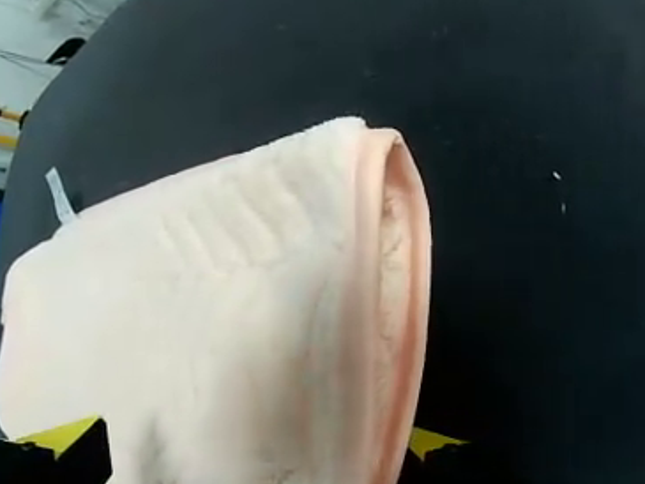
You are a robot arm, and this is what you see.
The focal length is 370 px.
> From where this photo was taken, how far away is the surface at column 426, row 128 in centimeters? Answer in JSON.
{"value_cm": 11.6}
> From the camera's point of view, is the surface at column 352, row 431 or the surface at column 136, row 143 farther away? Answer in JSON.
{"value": "surface at column 136, row 143"}
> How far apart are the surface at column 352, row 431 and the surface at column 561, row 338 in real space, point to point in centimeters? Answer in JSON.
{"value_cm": 6.1}
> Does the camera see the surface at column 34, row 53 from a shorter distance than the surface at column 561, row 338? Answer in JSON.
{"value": false}
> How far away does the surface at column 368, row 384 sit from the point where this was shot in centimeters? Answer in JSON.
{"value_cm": 7.3}
